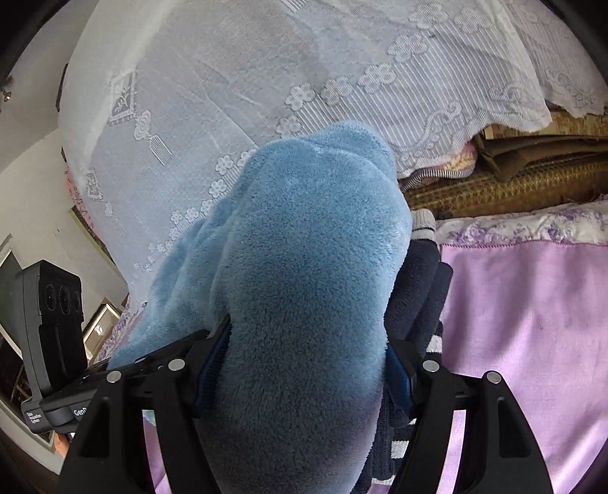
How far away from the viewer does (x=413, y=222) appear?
8.81 inches

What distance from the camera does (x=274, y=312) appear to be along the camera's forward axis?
0.088 meters

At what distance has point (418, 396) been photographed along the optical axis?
65 millimetres

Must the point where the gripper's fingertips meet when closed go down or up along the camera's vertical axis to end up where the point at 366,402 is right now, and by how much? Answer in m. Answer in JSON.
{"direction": "down", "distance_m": 0.018}

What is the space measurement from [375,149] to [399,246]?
8.3 centimetres

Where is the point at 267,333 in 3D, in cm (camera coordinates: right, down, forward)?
(-1.4, 2.8, 8.5)

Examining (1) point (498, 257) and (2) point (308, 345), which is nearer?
(2) point (308, 345)

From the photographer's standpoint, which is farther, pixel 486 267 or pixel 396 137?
pixel 396 137

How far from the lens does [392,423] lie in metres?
0.109

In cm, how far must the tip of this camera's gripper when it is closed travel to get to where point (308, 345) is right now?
4.9

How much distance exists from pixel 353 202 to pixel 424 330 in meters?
0.088

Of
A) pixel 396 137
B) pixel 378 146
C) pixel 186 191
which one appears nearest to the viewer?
pixel 378 146

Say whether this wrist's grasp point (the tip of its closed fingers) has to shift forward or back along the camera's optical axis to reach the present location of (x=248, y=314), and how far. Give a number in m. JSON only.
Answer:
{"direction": "back", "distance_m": 0.038}

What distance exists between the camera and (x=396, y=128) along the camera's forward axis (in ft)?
0.855

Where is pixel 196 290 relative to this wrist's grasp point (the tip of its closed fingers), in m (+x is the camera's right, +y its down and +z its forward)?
(-0.067, -0.018, 0.001)

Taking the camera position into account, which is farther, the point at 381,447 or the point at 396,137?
the point at 396,137

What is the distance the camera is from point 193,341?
0.094 metres

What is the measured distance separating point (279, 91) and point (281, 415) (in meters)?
0.388

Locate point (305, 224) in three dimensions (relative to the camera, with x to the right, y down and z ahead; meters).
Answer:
(0.000, -0.016, 0.106)

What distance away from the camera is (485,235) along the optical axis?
20.8 centimetres

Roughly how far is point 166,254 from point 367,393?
2.436 ft

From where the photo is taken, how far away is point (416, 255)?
14.5cm

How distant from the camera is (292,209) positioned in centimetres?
11.3

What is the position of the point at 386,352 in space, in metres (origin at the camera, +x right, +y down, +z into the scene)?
(0.034, 0.040, 0.089)

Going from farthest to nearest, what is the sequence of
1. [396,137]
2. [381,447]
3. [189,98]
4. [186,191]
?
[186,191] > [189,98] > [396,137] > [381,447]

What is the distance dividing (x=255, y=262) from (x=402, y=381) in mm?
78

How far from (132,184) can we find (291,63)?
561 mm
